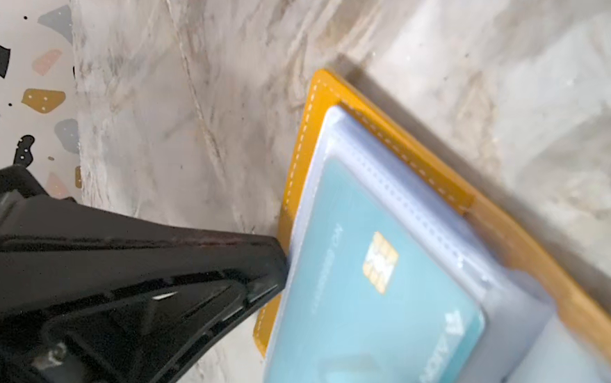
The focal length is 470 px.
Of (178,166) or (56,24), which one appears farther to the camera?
(56,24)

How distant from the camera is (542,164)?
0.079 m

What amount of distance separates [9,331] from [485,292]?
0.121 metres

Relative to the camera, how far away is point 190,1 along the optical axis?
0.718 feet

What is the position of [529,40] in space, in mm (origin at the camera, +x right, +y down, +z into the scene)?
(40, -25, 81)

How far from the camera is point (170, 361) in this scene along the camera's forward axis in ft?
0.487

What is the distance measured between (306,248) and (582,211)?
0.069 meters

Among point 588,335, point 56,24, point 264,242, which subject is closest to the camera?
point 588,335

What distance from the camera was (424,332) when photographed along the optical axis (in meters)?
0.087

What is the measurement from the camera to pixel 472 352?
78mm

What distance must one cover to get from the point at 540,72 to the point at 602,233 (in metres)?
0.028

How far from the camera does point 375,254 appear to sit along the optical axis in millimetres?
100

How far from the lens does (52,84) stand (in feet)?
1.836

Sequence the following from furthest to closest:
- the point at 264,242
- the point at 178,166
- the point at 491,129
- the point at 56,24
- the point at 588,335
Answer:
the point at 56,24 → the point at 178,166 → the point at 264,242 → the point at 491,129 → the point at 588,335

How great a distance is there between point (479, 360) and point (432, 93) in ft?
0.173

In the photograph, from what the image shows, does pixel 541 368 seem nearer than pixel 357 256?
Yes

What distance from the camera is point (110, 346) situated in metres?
0.150

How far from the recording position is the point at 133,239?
0.140 meters

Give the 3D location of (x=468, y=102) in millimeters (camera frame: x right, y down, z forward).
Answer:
(33, -16, 93)

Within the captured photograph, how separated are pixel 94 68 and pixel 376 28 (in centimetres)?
35.2

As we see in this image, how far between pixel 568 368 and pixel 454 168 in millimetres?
42

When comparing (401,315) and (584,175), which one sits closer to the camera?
(584,175)

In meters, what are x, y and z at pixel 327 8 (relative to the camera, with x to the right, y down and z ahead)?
(0.007, -0.046, 0.132)
